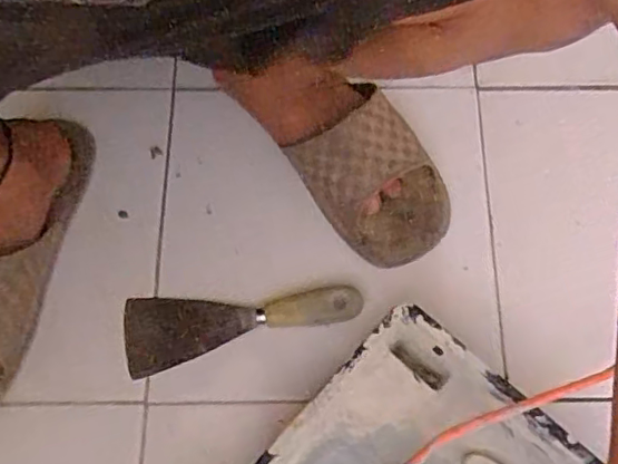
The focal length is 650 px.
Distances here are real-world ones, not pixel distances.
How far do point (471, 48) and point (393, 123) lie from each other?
0.261m

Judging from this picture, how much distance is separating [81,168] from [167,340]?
0.182m

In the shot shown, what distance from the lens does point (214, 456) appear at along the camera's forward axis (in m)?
0.534

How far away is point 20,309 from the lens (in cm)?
54.6

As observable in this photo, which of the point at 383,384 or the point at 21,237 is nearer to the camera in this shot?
the point at 383,384

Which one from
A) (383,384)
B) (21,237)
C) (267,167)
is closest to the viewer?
(383,384)

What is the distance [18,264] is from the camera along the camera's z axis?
546 millimetres

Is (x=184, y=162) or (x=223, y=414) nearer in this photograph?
(x=223, y=414)

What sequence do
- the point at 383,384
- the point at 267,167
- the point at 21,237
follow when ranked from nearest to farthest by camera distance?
the point at 383,384, the point at 21,237, the point at 267,167

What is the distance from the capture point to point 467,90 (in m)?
0.641

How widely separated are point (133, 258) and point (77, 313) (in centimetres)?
6.7

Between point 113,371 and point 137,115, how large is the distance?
0.244m

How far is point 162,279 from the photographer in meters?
0.584

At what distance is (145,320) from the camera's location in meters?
0.570

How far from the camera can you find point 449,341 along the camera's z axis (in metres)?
0.487

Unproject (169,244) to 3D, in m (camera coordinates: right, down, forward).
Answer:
(-0.125, 0.012, 0.597)

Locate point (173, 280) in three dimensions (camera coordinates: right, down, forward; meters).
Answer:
(-0.120, 0.043, 0.584)

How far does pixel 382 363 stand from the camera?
1.671 ft

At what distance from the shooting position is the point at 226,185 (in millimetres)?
616

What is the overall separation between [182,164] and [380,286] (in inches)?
8.69

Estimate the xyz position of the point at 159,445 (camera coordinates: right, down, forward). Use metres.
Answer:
(-0.122, 0.174, 0.540)

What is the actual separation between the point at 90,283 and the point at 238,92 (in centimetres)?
21.6
